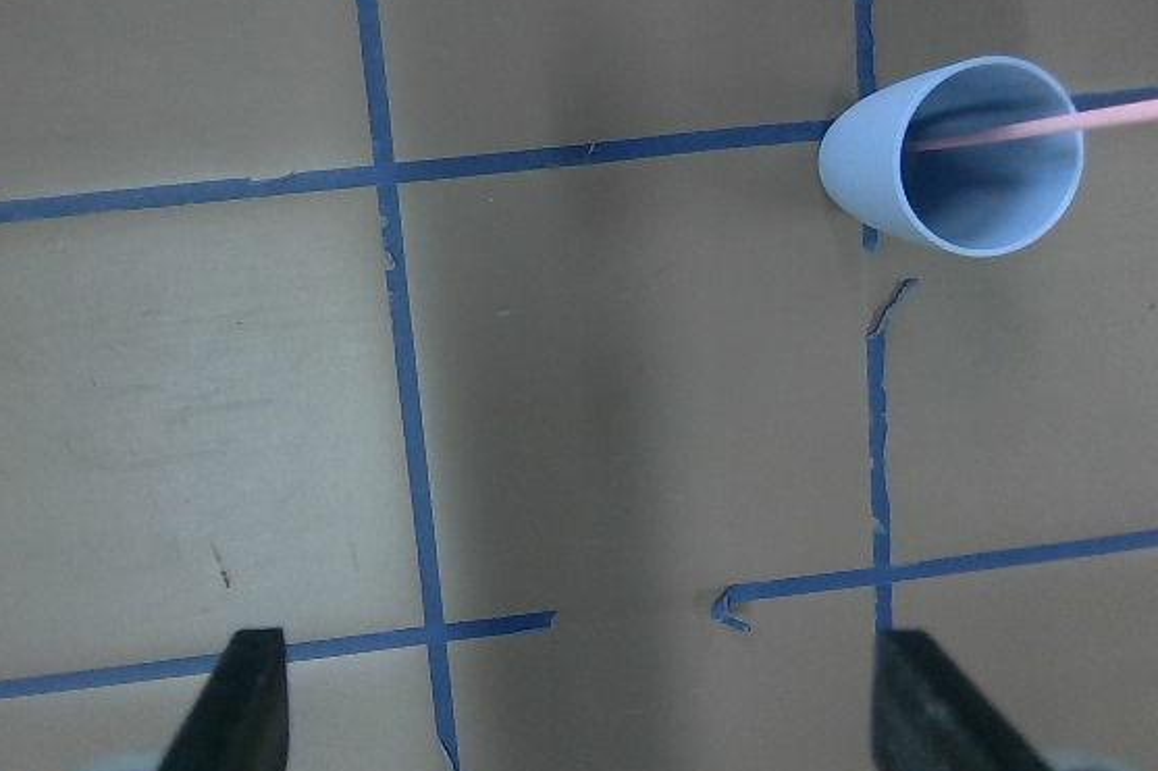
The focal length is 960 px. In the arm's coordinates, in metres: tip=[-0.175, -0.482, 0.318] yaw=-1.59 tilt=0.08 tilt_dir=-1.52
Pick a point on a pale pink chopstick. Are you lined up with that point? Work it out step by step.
Pale pink chopstick: pixel (1123, 115)
Going straight down, the gripper lands at: (474, 356)
Error right in the image ≈ 0.255 m
Error up in the image ≈ 0.104 m
Image right, in the arm's axes = (cos(yaw), sin(yaw)) = (cos(-1.59), sin(-1.59)) = (-0.019, -1.000)
Image up, in the arm's axes = (-sin(yaw), cos(yaw)) = (1.000, -0.019)
Move = error right × image right + error up × image up = 0.255 × (-0.019, -1.000) + 0.104 × (1.000, -0.019) = (0.099, -0.257) m
Target = tip + move = (-0.175, -0.482) + (0.099, -0.257) = (-0.076, -0.739) m
Length of the move = √(0.099² + (-0.257)²) = 0.275 m
Lined up (within 0.02 m)? 0.275 ≥ 0.02, so no
